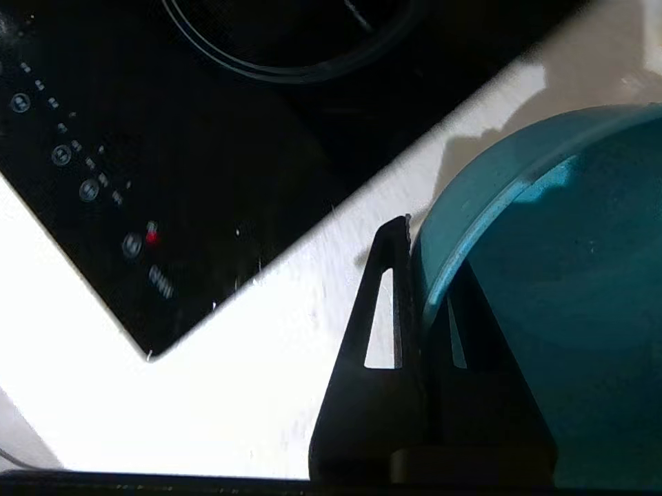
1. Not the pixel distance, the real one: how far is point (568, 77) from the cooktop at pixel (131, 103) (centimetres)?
27.8 cm or so.
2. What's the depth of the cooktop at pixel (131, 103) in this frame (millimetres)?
I'd estimate 307 mm.
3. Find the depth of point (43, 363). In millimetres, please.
I'd say 344 mm.
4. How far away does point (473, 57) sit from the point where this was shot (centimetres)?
Maybe 26.6 cm.
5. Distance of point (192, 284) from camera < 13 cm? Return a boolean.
False
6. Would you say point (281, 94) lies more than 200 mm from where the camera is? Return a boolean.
True
